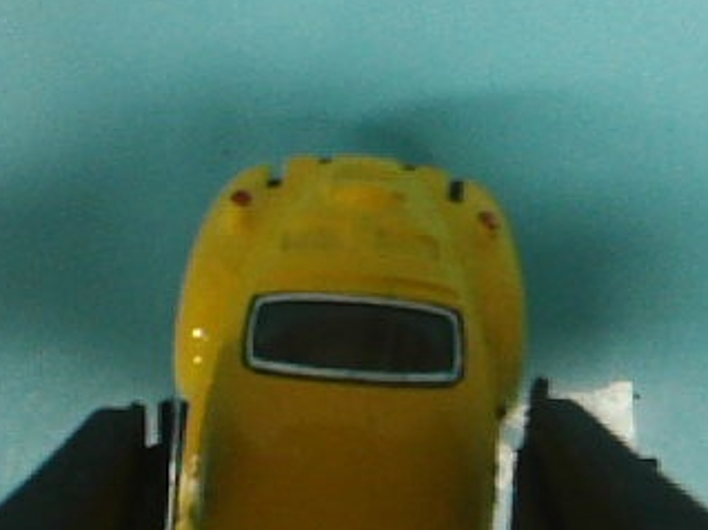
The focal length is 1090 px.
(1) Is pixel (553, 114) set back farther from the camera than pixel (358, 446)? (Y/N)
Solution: Y
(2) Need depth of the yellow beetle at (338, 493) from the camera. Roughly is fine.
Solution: About 11 centimeters
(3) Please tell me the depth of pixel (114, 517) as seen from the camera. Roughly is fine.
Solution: About 10 centimeters
